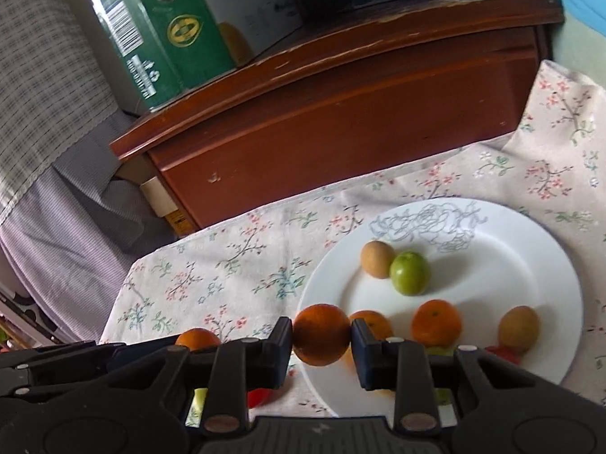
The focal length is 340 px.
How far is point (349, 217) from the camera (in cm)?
31.7
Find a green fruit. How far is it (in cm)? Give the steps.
Location: (410, 272)
Edges: (410, 251), (410, 295)
Size in the image = 295 - 251 = 44 px
Physical size ≈ 3.1 cm
Distance from the camera = focal length × physical size / size in the image = 340 × 3.1 / 44 = 24.0 cm
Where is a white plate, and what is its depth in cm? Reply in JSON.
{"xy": [492, 259], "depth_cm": 23.0}
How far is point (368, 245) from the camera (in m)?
0.25
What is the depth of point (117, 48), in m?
0.24
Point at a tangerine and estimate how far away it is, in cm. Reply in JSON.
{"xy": [437, 325], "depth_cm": 18.8}
